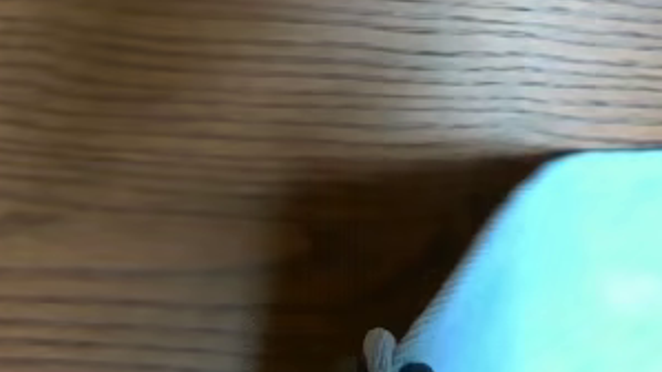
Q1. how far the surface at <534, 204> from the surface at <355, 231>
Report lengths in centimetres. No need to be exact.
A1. Roughly 5 centimetres.

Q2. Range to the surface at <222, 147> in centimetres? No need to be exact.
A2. Roughly 21 centimetres.

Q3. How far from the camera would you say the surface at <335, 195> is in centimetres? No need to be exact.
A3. Roughly 21 centimetres.

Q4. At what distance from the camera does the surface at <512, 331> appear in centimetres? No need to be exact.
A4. Roughly 22 centimetres.

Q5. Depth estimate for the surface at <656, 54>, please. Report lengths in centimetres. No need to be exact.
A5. Roughly 20 centimetres.

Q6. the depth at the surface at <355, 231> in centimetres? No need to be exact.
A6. Roughly 21 centimetres.

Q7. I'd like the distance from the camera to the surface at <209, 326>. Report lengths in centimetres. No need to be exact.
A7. Roughly 22 centimetres.

